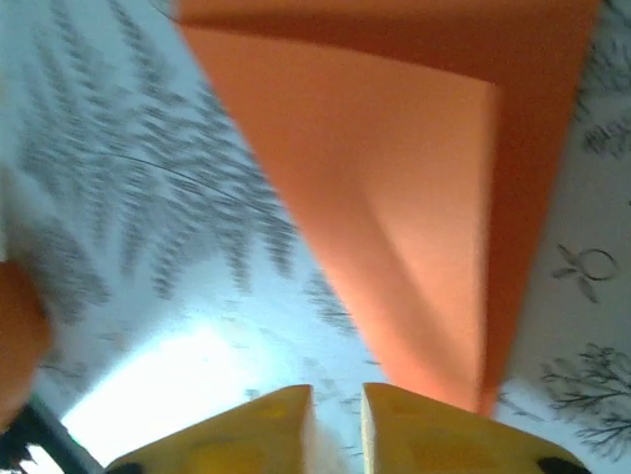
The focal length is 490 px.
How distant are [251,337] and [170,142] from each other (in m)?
0.063

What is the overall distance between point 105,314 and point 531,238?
0.592ft

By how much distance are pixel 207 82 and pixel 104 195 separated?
0.075 metres

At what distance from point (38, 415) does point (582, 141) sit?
1.145 ft

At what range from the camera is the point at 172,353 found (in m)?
0.183

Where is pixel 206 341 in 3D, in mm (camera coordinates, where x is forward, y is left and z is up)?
(166, 36, -35)

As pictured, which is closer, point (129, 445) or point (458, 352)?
point (458, 352)

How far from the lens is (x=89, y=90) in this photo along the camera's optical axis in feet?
0.532

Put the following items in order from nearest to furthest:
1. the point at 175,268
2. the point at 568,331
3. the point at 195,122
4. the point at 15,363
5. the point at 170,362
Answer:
the point at 568,331 → the point at 195,122 → the point at 175,268 → the point at 170,362 → the point at 15,363

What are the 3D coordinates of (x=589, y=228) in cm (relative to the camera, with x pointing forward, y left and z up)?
(8.0, -4.6, 0.1)

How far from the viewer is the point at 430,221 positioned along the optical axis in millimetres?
93

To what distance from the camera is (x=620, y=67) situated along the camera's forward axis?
0.070m

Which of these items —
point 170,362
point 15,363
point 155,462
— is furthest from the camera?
point 15,363

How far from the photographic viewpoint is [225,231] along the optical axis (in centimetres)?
14.0

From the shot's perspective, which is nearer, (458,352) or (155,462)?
(155,462)

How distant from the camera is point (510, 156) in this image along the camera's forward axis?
81 mm

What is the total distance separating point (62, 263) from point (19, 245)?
45 mm

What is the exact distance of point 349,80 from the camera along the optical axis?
95mm

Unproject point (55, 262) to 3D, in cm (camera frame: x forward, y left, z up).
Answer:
(22.5, 11.8, -1.2)

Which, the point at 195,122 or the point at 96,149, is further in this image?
the point at 96,149

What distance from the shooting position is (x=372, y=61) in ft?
0.297

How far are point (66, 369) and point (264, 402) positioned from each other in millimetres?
218

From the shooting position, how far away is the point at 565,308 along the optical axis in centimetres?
8.7
